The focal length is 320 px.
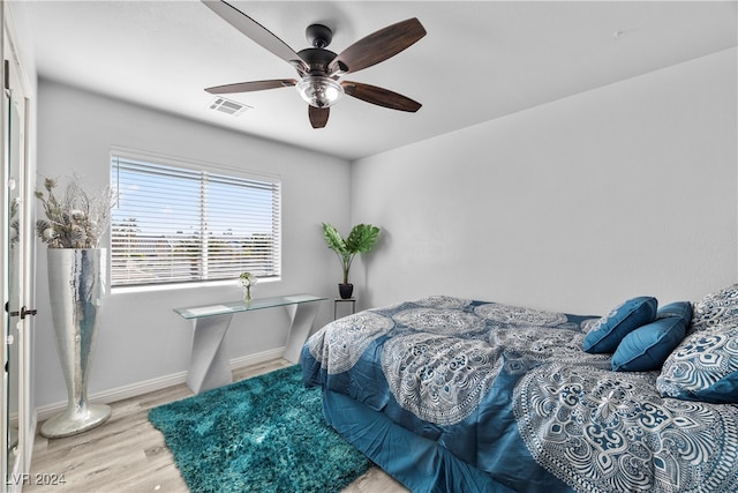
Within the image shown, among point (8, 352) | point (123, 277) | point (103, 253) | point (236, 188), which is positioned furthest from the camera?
point (236, 188)

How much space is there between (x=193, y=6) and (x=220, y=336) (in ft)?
7.97

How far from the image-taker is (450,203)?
3408mm

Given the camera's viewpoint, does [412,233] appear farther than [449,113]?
Yes

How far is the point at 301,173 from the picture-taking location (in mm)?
3934

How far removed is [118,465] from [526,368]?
2369mm

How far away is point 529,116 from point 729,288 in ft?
6.13

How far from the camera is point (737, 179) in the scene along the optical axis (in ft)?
6.49

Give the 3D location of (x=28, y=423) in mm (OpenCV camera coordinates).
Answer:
(-1986, 1028, 1844)

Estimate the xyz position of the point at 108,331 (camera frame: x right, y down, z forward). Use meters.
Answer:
(-2.17, 0.71, 2.65)

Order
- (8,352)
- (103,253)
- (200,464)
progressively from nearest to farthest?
(8,352), (200,464), (103,253)

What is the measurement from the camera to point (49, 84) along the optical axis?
2.36 m

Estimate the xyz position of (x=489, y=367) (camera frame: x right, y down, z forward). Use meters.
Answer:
(0.58, 0.59, 1.53)

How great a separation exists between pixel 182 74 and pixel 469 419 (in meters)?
2.80

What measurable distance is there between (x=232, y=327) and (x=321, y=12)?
9.65 ft

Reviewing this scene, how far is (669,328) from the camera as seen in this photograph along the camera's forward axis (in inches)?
55.2

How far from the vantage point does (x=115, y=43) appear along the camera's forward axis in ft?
6.27

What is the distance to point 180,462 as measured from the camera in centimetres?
188

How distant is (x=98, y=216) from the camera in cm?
228

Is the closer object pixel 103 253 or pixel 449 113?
pixel 103 253

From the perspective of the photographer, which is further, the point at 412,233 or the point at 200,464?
the point at 412,233

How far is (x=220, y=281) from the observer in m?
3.30

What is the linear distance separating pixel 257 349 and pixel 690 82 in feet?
14.2
